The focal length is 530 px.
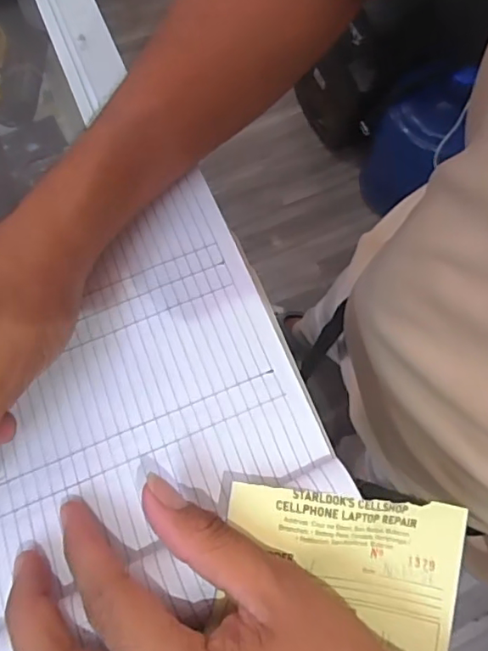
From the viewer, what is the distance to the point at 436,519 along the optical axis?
0.807 ft

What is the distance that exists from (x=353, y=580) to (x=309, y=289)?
1195 mm

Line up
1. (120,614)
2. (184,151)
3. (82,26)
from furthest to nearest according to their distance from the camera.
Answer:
1. (82,26)
2. (184,151)
3. (120,614)

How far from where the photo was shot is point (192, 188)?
0.301m

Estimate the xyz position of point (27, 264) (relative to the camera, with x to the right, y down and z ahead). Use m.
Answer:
(-0.094, -0.027, 0.224)

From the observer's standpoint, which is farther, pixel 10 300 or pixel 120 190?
pixel 120 190

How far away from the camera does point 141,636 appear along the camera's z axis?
198 mm

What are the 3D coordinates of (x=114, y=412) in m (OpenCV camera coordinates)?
(-0.064, 0.041, 0.261)

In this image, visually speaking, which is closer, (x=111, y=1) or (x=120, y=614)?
(x=120, y=614)

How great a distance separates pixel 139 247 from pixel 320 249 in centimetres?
120.9

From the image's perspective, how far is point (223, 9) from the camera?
266 millimetres

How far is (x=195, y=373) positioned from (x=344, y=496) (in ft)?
0.289

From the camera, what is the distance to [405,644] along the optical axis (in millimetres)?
246

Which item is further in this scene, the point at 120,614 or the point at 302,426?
the point at 302,426

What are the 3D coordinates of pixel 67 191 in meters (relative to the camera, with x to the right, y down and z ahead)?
(-0.082, -0.063, 0.236)

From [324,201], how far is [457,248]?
127.9 centimetres

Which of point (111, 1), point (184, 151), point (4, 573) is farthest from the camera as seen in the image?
point (111, 1)

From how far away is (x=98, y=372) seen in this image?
0.880 feet

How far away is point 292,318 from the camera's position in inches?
51.94

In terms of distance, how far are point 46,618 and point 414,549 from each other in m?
0.155

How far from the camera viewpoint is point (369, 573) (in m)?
0.246

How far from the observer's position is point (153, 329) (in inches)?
10.76

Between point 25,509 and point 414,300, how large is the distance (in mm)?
224
